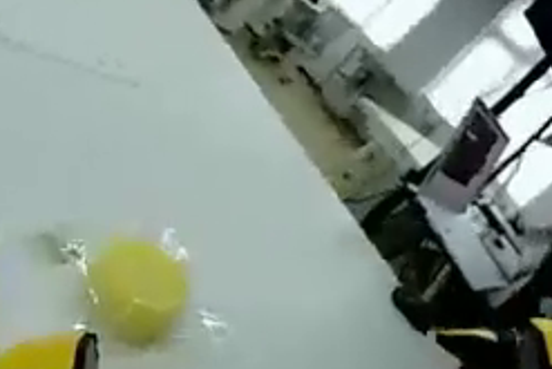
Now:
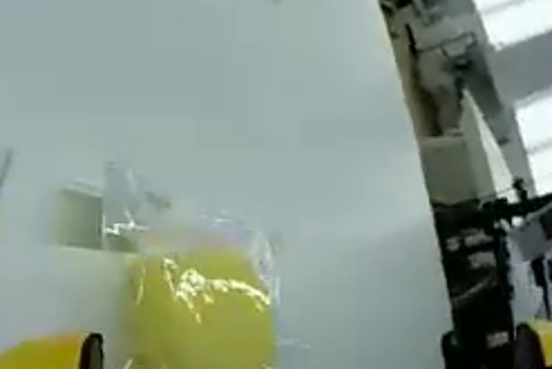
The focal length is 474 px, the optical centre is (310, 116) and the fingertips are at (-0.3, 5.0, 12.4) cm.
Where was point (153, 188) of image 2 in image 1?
[91, 224]
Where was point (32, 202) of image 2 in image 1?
[15, 243]
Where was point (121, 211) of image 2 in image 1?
[72, 239]
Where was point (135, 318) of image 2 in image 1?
[94, 301]
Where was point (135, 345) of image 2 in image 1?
[99, 319]
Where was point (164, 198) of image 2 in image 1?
[101, 227]
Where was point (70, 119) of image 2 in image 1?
[25, 194]
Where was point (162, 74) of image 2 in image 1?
[73, 159]
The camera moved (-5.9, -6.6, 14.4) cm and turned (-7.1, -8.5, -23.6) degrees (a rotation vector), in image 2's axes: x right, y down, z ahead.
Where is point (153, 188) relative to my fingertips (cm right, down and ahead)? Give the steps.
Same point in image 1: (91, 224)
Lens distortion: large, but it mostly cancels out here
Without the rotation = (91, 224) rotated by (7.1, 8.5, 23.6) degrees = (160, 85)
Disparity in y = 85 - 188 = -103 px
Pixels from centre = 85 - 116 = -31 px
Depth = (focal length * move down - pixels from centre * move ahead) / disparity = (474 * (-6.6) - (-31) * 14.4) / (-103) = (-3128.4 - (-446.4)) / (-103) = -2682 / (-103) = 26.0 cm
Right of the camera: about -9.1 cm
Down from the camera: about 4.1 cm
From the fingertips = (right, down, depth) - fingertips = (-9.1, 4.1, 26.0) - (-0.3, 5.0, 12.4) = (-8.8, -0.9, 13.6) cm
If I closed now, would that point be between the fingertips? no
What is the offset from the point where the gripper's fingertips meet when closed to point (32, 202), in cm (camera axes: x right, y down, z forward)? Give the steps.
Same point in image 1: (15, 243)
Lens distortion: too large to triangulate
Depth by eye: about 18.2 cm
Right of the camera: about -12.4 cm
Down from the camera: about 3.8 cm
From the fingertips = (right, down, depth) - fingertips = (-12.4, 3.8, 18.2) - (-0.3, 5.0, 12.4) = (-12.1, -1.2, 5.8) cm
If I closed now, would that point be between the fingertips? no
